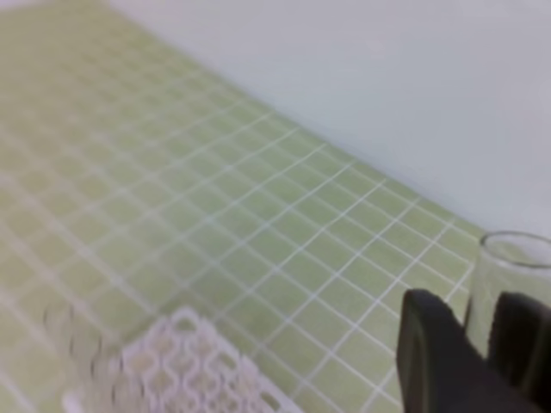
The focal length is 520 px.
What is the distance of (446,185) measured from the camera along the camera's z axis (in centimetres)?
61.0

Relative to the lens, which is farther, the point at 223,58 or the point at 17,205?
the point at 223,58

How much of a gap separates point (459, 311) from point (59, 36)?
2.243ft

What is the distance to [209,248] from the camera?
0.523 m

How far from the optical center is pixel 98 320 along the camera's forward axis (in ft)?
1.465

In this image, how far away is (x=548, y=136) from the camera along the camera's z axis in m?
0.508

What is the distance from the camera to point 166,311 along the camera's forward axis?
0.461 metres

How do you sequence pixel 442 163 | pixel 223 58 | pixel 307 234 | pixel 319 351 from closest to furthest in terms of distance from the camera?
pixel 319 351, pixel 307 234, pixel 442 163, pixel 223 58

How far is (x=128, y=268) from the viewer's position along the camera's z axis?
0.491 metres

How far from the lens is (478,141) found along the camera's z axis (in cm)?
55.8

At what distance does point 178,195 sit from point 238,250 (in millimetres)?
102

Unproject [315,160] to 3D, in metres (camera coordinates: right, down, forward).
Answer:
(0.061, -0.076, 0.653)

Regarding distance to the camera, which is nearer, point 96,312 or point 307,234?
point 96,312

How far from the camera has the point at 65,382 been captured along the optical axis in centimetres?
40.3

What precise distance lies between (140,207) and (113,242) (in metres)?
0.055

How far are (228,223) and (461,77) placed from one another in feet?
0.922

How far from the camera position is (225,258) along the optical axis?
1.690 feet

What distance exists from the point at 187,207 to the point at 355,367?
24.2cm

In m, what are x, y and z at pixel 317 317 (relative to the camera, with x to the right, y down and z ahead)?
(0.046, 0.088, 0.476)

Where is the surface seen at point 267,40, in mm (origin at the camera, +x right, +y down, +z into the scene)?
(1, -235, 685)

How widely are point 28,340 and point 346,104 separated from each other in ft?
1.433

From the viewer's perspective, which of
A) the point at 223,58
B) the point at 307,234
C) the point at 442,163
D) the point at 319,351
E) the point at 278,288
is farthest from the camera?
the point at 223,58

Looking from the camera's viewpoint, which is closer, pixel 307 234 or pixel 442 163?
pixel 307 234
